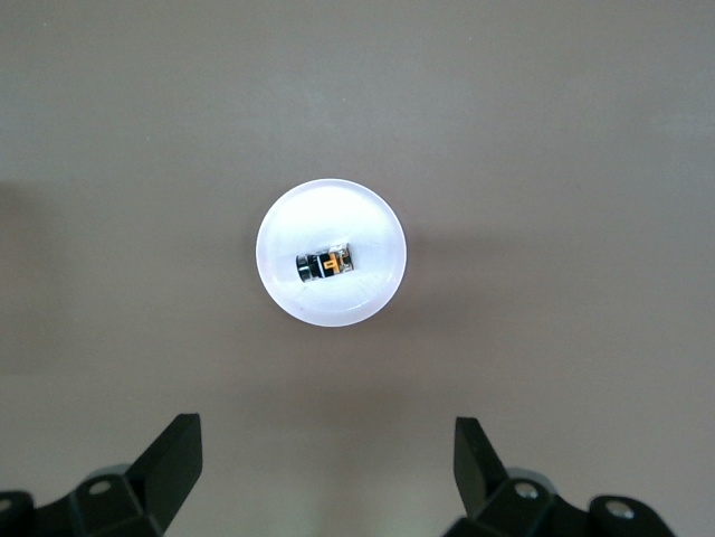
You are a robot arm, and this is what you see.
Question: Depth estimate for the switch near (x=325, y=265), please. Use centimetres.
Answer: 51.6 centimetres

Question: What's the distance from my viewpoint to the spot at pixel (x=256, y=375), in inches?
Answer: 23.0 inches

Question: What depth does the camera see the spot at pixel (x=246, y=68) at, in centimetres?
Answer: 50.2 centimetres

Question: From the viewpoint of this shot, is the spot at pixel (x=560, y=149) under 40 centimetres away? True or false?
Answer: false

